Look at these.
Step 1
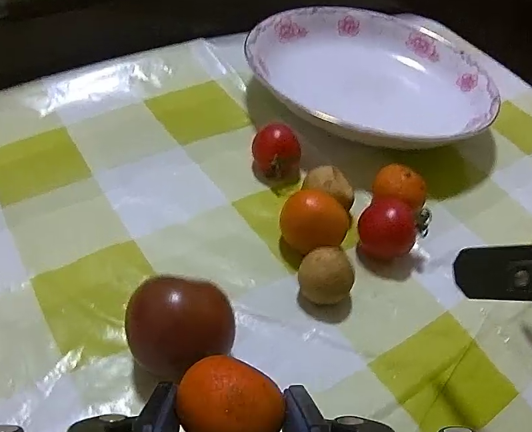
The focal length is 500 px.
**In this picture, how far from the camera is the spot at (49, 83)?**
32.7 centimetres.

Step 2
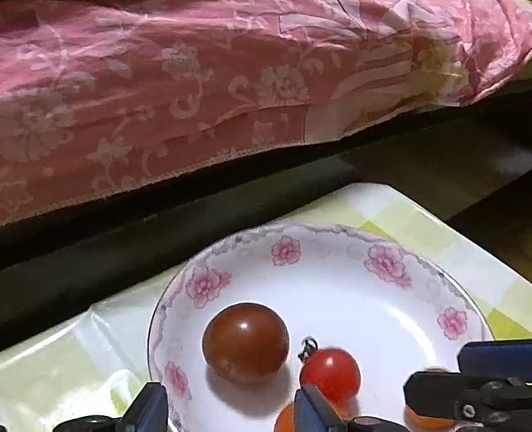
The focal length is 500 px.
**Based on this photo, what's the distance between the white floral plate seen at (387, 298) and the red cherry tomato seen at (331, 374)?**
8.6 centimetres.

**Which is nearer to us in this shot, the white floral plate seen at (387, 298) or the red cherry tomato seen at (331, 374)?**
The red cherry tomato.

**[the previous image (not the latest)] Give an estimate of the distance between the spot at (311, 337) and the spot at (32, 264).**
13.7 centimetres.

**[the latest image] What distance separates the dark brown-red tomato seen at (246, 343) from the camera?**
22.7 centimetres.

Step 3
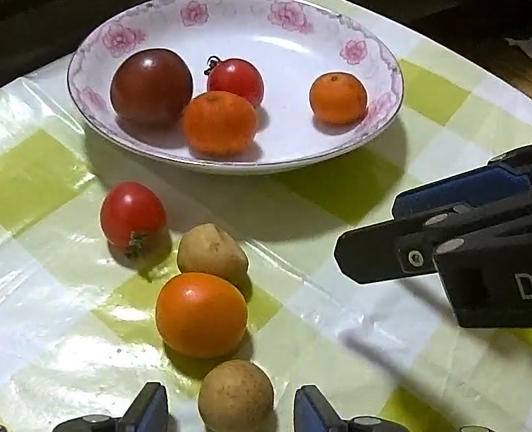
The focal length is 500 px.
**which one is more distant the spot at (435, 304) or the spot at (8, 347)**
The spot at (435, 304).

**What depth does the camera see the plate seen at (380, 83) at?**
27.4 centimetres.

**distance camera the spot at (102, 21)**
31.8 centimetres.

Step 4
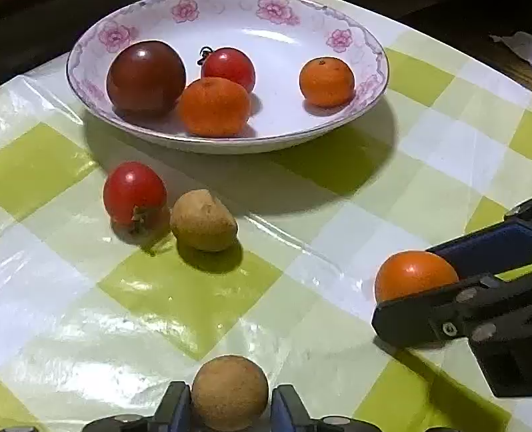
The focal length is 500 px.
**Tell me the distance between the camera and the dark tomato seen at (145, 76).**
24.4 centimetres.

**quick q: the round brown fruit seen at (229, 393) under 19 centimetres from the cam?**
Yes.

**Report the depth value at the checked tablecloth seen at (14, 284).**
19.1 centimetres.

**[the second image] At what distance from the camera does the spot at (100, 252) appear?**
27.1 centimetres.

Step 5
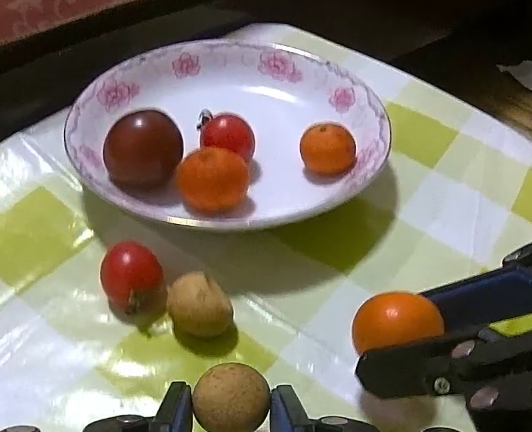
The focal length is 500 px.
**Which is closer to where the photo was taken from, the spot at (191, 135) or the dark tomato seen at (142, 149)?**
The dark tomato seen at (142, 149).

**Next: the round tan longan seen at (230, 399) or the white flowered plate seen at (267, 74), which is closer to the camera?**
The round tan longan.

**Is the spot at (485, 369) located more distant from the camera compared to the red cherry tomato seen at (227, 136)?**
No.

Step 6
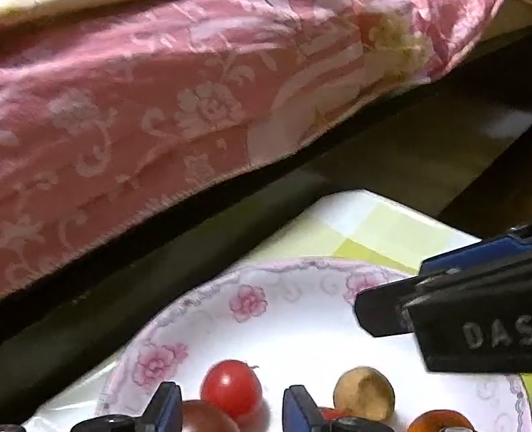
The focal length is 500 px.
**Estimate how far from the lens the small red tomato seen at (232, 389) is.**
20.2 centimetres.

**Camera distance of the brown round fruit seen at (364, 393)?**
19.6 centimetres.

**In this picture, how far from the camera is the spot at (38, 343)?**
22.0 centimetres.

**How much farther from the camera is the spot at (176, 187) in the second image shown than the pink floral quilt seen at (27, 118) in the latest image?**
9.1 centimetres.

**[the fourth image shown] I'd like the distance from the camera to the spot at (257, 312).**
19.4 centimetres.

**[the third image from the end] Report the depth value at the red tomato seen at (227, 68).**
26.5 centimetres.

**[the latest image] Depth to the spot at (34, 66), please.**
21.8 centimetres.

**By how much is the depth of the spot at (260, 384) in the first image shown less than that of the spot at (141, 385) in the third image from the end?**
3.4 centimetres.

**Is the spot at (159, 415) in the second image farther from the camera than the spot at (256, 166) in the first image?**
No.

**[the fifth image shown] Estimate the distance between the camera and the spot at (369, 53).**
63.3 centimetres.

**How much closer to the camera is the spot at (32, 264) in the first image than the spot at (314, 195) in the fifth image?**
4.8 centimetres.

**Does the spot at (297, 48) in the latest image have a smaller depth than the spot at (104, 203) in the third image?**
No.

